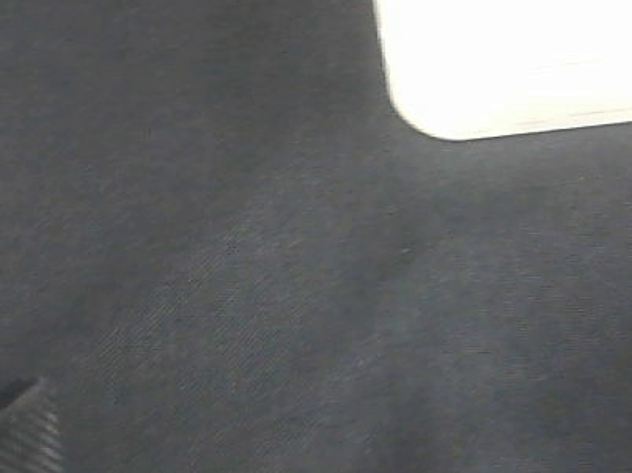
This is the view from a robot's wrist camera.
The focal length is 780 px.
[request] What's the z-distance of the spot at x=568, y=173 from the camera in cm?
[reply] It's roughly 31.3 cm from the lens.
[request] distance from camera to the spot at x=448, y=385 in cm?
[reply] Roughly 28.7 cm from the viewpoint.
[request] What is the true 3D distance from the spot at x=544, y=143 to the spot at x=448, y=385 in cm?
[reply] I get 10.8 cm.
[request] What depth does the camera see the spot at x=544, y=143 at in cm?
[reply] Depth: 31.8 cm.
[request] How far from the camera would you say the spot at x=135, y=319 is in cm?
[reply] Looks like 30.1 cm.
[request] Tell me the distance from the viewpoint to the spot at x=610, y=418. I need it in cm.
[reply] 28.0 cm or so.
